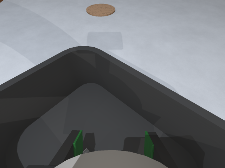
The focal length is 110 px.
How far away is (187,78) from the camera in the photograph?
0.630 ft

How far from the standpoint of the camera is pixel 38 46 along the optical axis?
0.243 metres

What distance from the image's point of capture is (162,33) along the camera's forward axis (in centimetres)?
28.1

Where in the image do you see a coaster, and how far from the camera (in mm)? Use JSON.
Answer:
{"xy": [100, 10], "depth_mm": 355}

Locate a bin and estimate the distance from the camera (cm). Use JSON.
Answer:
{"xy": [101, 112], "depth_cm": 15.1}

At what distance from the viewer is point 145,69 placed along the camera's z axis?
204 millimetres

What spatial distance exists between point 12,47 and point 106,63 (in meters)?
0.247

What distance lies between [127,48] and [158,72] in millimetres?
86

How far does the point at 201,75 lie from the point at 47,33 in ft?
1.128

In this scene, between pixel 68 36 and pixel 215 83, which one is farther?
pixel 68 36

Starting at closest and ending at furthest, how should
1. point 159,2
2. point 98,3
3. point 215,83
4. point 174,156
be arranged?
point 174,156, point 215,83, point 98,3, point 159,2

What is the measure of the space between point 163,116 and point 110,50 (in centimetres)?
17.2

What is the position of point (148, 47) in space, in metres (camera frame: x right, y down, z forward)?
(0.078, -0.080, 0.245)

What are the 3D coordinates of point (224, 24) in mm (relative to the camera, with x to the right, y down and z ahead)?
(310, -165, 310)

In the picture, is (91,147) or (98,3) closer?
(91,147)

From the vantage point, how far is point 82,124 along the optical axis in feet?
0.462

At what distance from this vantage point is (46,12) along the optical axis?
0.350m

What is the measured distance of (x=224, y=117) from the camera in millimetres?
152

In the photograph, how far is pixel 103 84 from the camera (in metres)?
0.169
